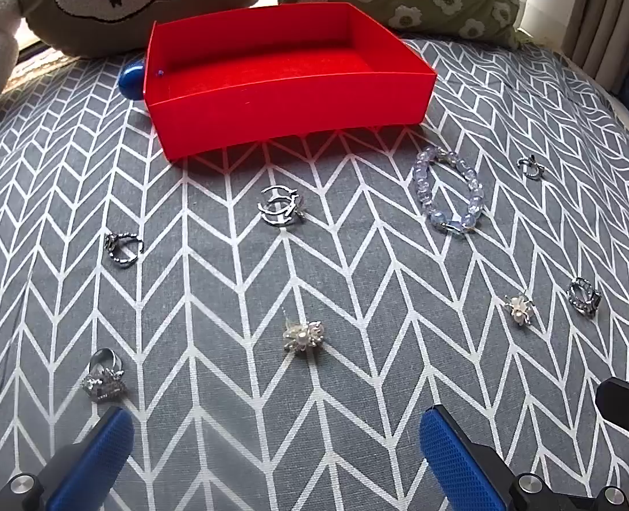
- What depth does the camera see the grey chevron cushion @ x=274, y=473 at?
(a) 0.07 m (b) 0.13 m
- b
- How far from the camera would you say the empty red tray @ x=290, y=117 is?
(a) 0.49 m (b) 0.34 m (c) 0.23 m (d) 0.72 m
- c
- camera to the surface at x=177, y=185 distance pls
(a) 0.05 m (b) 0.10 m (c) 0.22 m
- c
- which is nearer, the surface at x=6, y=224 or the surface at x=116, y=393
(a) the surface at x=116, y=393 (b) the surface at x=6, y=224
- a
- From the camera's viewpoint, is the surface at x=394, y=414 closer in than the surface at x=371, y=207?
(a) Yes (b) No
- a
